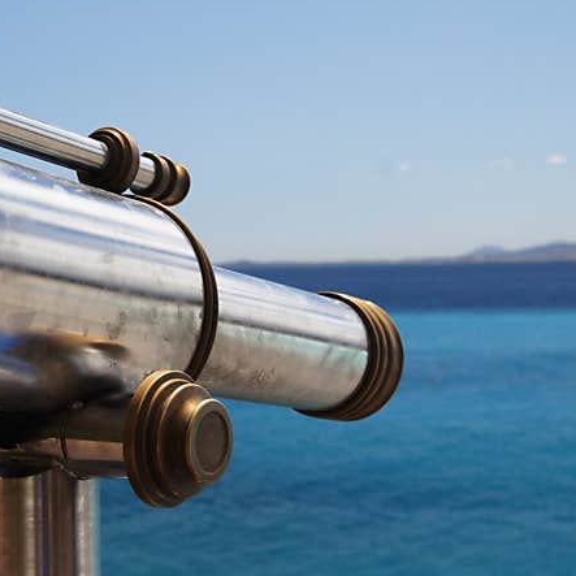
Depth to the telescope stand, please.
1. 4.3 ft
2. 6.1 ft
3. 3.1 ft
1.
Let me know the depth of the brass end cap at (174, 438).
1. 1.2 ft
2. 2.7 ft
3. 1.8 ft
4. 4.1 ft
4.
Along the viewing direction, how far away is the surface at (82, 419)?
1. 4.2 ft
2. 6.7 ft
1.
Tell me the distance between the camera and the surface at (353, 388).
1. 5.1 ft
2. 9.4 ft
1.
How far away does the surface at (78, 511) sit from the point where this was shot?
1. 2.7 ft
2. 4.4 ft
2.
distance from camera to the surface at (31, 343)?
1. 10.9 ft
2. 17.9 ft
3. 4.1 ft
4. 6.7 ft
3.
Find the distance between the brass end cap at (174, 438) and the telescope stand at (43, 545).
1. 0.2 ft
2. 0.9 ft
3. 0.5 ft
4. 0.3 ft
3.
